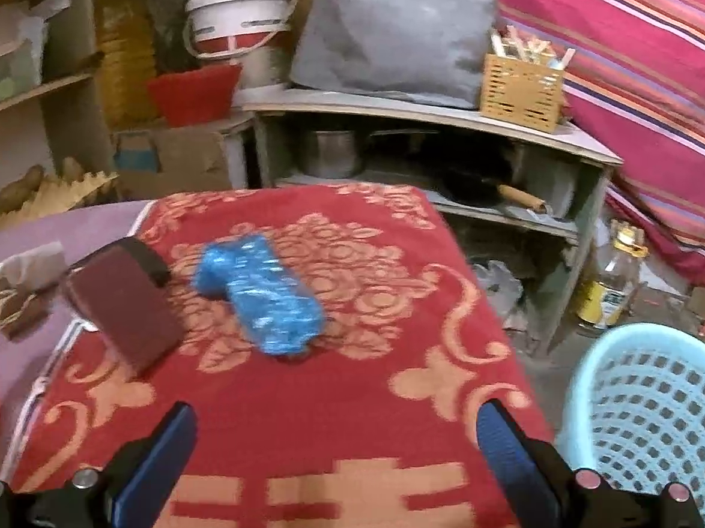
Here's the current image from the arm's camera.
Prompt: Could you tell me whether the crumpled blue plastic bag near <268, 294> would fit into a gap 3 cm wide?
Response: No

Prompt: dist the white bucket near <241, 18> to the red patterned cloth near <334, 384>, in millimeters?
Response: I'd say 925 mm.

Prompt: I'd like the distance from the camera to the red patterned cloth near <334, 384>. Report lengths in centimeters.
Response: Roughly 21.9 cm.

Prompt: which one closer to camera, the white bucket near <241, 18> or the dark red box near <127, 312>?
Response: Looks like the dark red box.

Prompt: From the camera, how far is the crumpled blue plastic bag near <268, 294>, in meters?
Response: It's 0.237 m away.

